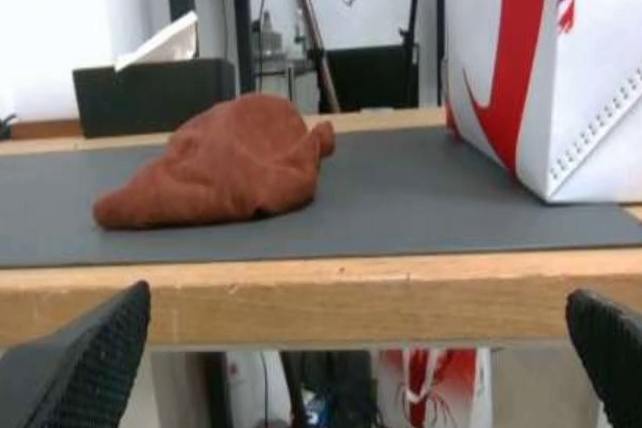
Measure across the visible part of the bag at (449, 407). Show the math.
Actual span ≈ 31.4 cm
Endpoints: (379, 407), (491, 407)
Apparent span = 491 - 379 = 112 px
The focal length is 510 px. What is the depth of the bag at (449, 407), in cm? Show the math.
Depth = focal length · actual span / apparent span = 510 · 31.4 / 112 = 143.0 cm
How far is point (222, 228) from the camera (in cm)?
29.0
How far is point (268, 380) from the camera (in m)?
1.269
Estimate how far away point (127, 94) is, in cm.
78.6
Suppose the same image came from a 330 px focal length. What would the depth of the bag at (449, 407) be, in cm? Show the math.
Depth = focal length · actual span / apparent span = 330 · 31.4 / 112 = 92.5 cm
